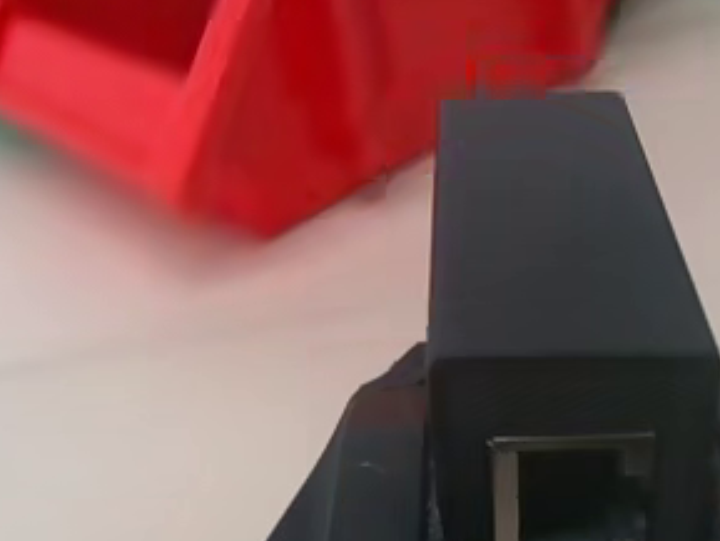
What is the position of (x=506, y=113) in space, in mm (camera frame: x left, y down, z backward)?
(-16, -16, -103)

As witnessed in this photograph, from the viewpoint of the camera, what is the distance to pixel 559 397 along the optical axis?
0.219ft

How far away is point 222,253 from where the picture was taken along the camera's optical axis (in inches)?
11.01

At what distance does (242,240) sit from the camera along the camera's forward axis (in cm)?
28.3

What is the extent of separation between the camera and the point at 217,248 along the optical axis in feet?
0.92

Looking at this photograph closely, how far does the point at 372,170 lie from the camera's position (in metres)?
0.29

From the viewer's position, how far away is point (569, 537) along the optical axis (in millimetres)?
72

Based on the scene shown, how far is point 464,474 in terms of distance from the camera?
2.76 inches

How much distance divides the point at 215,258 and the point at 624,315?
21.6 cm

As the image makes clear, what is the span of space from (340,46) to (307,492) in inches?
8.05

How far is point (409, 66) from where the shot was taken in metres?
0.29

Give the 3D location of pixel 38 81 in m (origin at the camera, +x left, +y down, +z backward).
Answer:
(0.090, -0.053, -0.291)

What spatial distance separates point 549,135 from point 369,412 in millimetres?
36

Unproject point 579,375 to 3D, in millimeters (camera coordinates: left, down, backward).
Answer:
(-15, 7, -66)

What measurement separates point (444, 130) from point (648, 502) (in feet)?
0.15

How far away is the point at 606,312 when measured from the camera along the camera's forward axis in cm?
7.0
